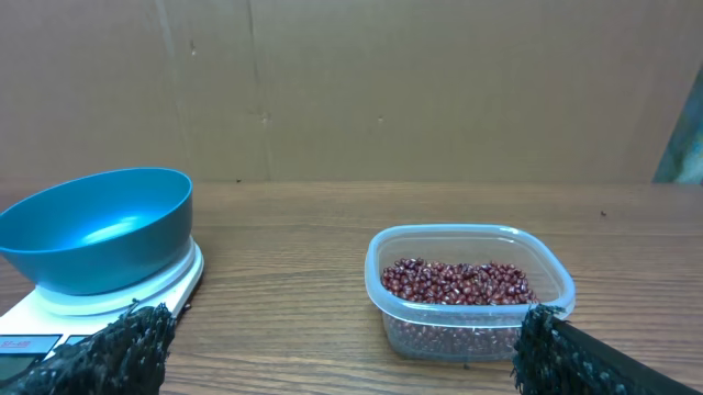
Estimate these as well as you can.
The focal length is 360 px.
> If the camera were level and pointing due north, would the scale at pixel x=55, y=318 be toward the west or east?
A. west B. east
A
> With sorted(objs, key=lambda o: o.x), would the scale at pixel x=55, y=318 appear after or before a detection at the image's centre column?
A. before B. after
A
